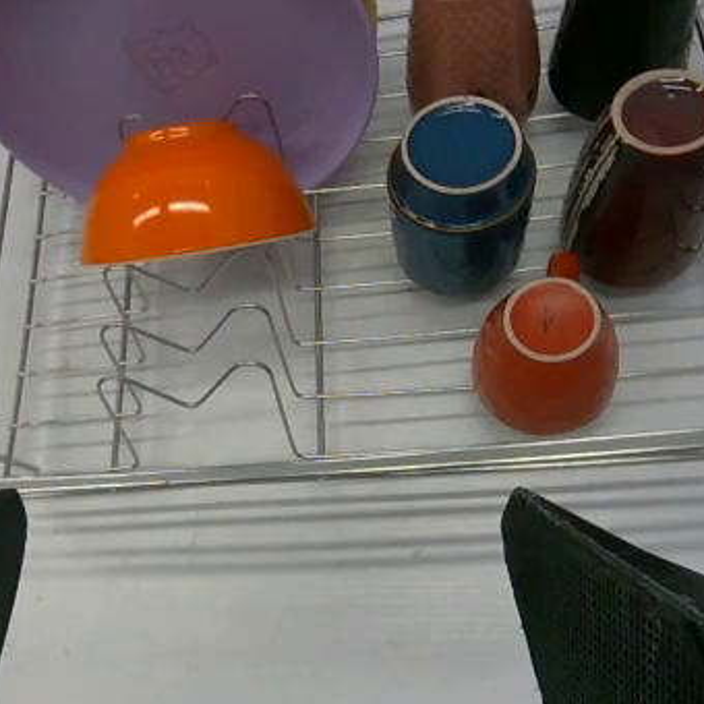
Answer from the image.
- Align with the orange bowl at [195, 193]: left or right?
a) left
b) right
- a)
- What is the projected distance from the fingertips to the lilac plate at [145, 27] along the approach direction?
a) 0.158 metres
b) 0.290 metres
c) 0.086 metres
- b)
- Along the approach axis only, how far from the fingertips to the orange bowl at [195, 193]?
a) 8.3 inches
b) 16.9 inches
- a)
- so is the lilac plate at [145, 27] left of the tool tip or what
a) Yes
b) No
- a)
